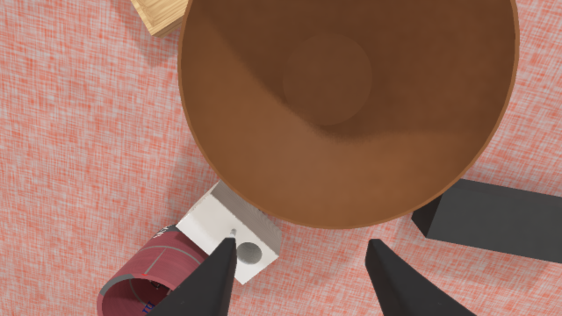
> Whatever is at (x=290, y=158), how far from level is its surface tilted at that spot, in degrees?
48°
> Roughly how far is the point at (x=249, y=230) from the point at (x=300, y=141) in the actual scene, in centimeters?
7.8 centimeters
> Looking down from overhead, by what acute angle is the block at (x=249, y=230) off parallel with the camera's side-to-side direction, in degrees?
46°
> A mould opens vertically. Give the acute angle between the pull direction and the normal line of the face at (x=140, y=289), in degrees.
88°
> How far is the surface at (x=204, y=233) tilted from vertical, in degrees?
90°
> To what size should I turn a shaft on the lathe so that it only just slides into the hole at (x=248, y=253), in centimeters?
2.1 centimeters
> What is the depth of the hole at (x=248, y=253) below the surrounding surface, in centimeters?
2.2 centimeters
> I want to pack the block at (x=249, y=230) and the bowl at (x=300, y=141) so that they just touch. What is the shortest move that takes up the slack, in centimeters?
4.1 centimeters
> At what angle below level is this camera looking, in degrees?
73°
